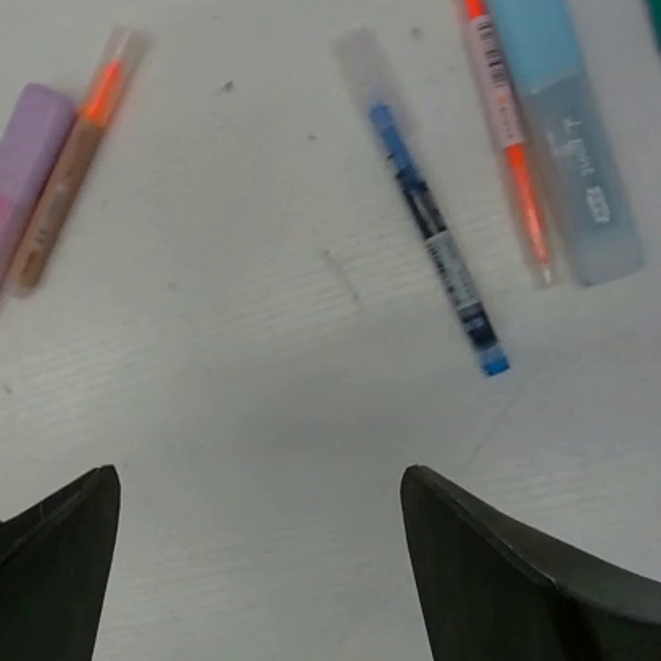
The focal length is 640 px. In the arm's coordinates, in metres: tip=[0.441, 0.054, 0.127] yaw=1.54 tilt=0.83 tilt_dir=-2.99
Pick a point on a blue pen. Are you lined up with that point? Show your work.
Blue pen: at (360, 57)
Where the gripper would land if lowered vertically: (314, 400)
Error right in the image ≈ 0.017 m
Error up in the image ≈ 0.133 m
Image right, in the arm's axes = (cos(yaw), sin(yaw)) = (cos(1.54), sin(1.54)) = (0.031, 1.000)
Image up, in the arm's axes = (-sin(yaw), cos(yaw)) = (-1.000, 0.031)
Move = error right × image right + error up × image up = 0.017 × (0.031, 1.000) + 0.133 × (-1.000, 0.031) = (-0.132, 0.021) m
New position = tip + move = (0.441, 0.054) + (-0.132, 0.021) = (0.309, 0.075) m
Distance to move = √((-0.132)² + 0.021²) = 0.134 m
Lined up (within 0.02 m)? 0.134 ≥ 0.02, so no
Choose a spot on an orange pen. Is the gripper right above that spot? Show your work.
Orange pen: at (128, 45)
Where the gripper would land if lowered vertically: (314, 400)
Error right in the image ≈ -0.075 m
Error up in the image ≈ 0.143 m
Image right, in the arm's axes = (cos(yaw), sin(yaw)) = (cos(1.54), sin(1.54)) = (0.031, 1.000)
Image up, in the arm's axes = (-sin(yaw), cos(yaw)) = (-1.000, 0.031)
Move = error right × image right + error up × image up = -0.075 × (0.031, 1.000) + 0.143 × (-1.000, 0.031) = (-0.145, -0.071) m
New position = tip + move = (0.441, 0.054) + (-0.145, -0.071) = (0.296, -0.017) m
Distance to move = √((-0.145)² + (-0.071)²) = 0.161 m
Lined up (within 0.02 m)? 0.161 ≥ 0.02, so no
